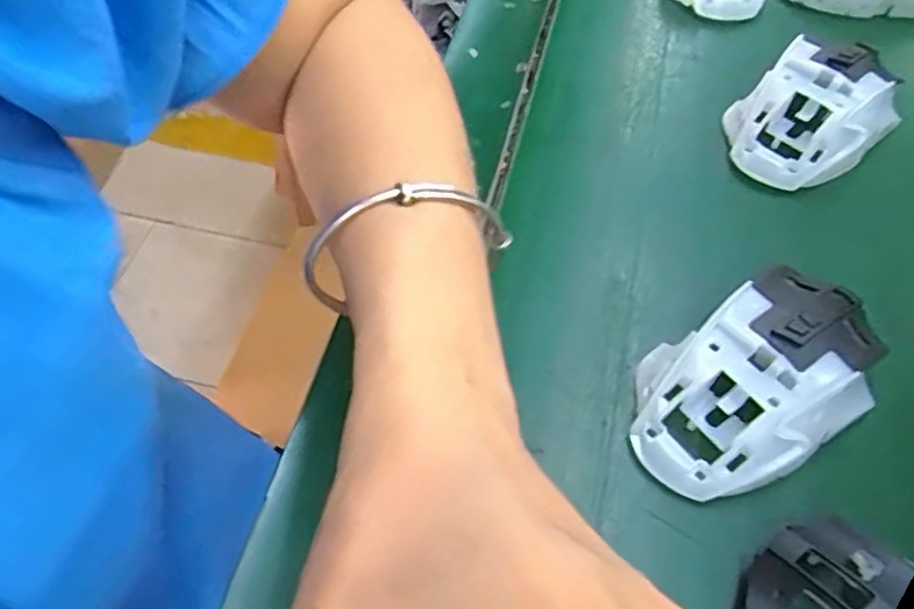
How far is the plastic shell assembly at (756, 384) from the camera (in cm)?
26.8
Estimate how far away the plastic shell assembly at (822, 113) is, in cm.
34.2
